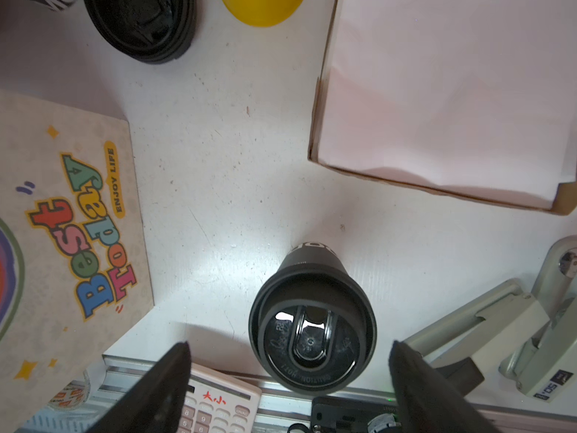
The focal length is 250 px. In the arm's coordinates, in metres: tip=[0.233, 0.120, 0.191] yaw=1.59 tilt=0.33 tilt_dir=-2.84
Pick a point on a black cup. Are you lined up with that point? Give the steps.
Black cup: at (312, 318)
Spot straight below the gripper: (300, 282)
Gap right in the image ~ 0.008 m
Gap up in the image ~ -0.021 m
Image right, in the arm's axes = (cos(yaw), sin(yaw)) = (cos(1.59), sin(1.59)) = (-0.019, 1.000)
Image up, in the arm's axes = (-sin(yaw), cos(yaw)) = (-1.000, -0.019)
Move = gap right * image right + gap up * image up = 0.008 * (-0.019, 1.000) + (-0.021) * (-1.000, -0.019) = (0.021, 0.008) m
New position = tip + move = (0.233, 0.120) + (0.021, 0.008) = (0.254, 0.128) m
Length of the move = sqrt(0.021**2 + 0.008**2) = 0.022 m
Lined up (within 0.02 m)? 0.022 >= 0.02, so no
